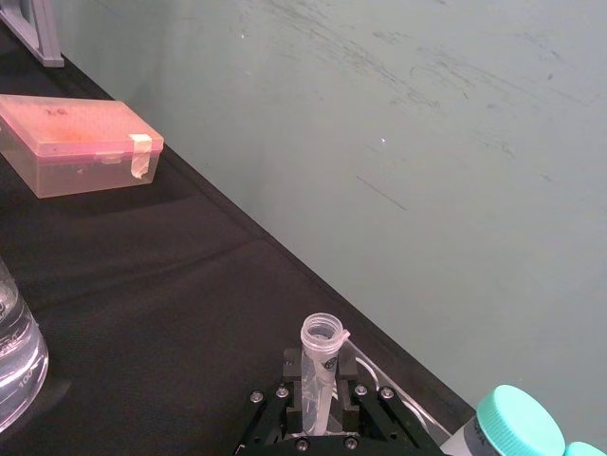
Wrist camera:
- depth of the test tube located at x=320, y=365 (mm): 152
- the surface at x=493, y=64 or the surface at x=158, y=148 nearer camera: surface at x=158, y=148
- the surface at x=225, y=87 depth (from camera) (mm): 836
- the surface at x=377, y=180 z distance from camera (mm): 698
- farther item, the surface at x=436, y=25 vs the surface at x=317, y=297: surface at x=436, y=25
- sensor-to-surface at x=115, y=309 distance (mm): 272
- the surface at x=225, y=87–the surface at x=317, y=297 distance (mm): 637
- true distance the test tube located at x=320, y=365 to the surface at x=115, y=309 (mm): 187
